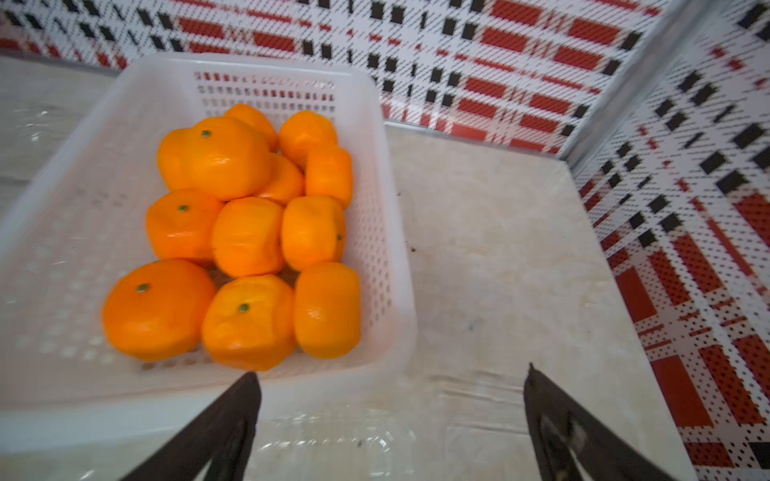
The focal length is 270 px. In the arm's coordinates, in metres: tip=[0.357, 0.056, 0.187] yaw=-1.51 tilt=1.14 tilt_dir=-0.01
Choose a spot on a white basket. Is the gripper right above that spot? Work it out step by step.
White basket: pixel (97, 234)
Where the gripper would land: (355, 437)
Gap right in the image ≈ -0.238 m
Gap up in the image ≈ 0.124 m
Image right, in the arm's axes = (cos(yaw), sin(yaw)) = (cos(-1.51), sin(-1.51)) = (0.061, -0.998)
Image up, in the arm's axes = (-sin(yaw), cos(yaw)) = (0.998, 0.061)
Move = gap right × image right + gap up × image up = -0.238 × (0.061, -0.998) + 0.124 × (0.998, 0.061) = (0.109, 0.245) m
Goal = tip + move = (0.357, 0.056) + (0.109, 0.245) = (0.466, 0.301) m
Distance to move = √(0.109² + 0.245²) = 0.268 m
Lined up (within 0.02 m)? 0.268 ≥ 0.02, so no
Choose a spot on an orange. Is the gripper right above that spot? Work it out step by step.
Orange: pixel (159, 301)
Where the gripper would land: (355, 437)
Gap right in the image ≈ -0.157 m
Gap up in the image ≈ 0.069 m
Image right, in the arm's axes = (cos(yaw), sin(yaw)) = (cos(-1.51), sin(-1.51)) = (0.061, -0.998)
Image up, in the arm's axes = (-sin(yaw), cos(yaw)) = (0.998, 0.061)
Move = gap right × image right + gap up × image up = -0.157 × (0.061, -0.998) + 0.069 × (0.998, 0.061) = (0.059, 0.161) m
Goal = tip + move = (0.357, 0.056) + (0.059, 0.161) = (0.416, 0.217) m
Distance to move = √(0.059² + 0.161²) = 0.171 m
Lined up (within 0.02 m)? 0.171 ≥ 0.02, so no
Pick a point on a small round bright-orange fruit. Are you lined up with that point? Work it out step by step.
Small round bright-orange fruit: pixel (244, 109)
Where the gripper would land: (355, 437)
Gap right in the image ≈ -0.162 m
Gap up in the image ≈ 0.287 m
Image right, in the arm's axes = (cos(yaw), sin(yaw)) = (cos(-1.51), sin(-1.51)) = (0.061, -0.998)
Image up, in the arm's axes = (-sin(yaw), cos(yaw)) = (0.998, 0.061)
Move = gap right × image right + gap up × image up = -0.162 × (0.061, -0.998) + 0.287 × (0.998, 0.061) = (0.277, 0.179) m
Goal = tip + move = (0.357, 0.056) + (0.277, 0.179) = (0.634, 0.235) m
Distance to move = √(0.277² + 0.179²) = 0.330 m
Lined up (within 0.02 m)? 0.330 ≥ 0.02, so no
